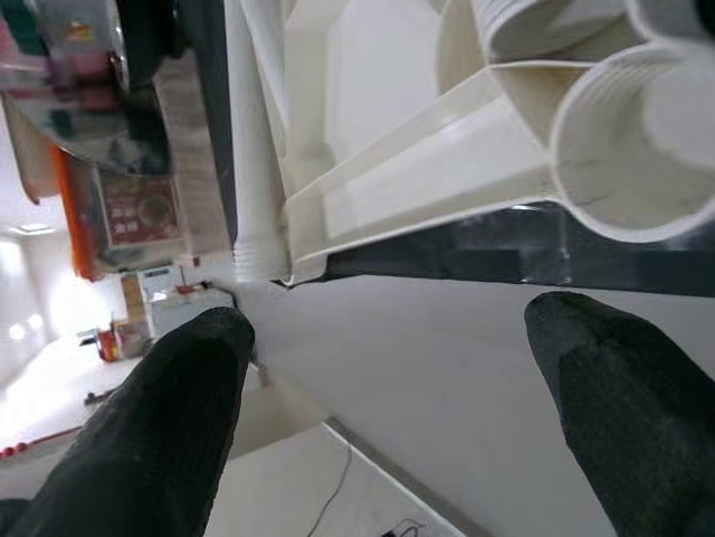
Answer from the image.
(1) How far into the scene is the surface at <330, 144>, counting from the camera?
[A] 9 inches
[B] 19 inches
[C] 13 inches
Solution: [C]
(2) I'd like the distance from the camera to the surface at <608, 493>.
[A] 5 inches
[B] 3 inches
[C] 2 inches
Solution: [B]
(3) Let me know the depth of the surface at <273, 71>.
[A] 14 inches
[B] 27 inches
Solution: [A]
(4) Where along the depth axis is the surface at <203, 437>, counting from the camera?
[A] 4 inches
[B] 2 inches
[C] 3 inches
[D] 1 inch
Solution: [C]
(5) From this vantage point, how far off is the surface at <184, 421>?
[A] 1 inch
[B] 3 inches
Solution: [B]
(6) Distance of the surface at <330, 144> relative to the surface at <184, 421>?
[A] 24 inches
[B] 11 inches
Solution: [B]
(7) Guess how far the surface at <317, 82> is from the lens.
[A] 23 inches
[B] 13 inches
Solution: [B]
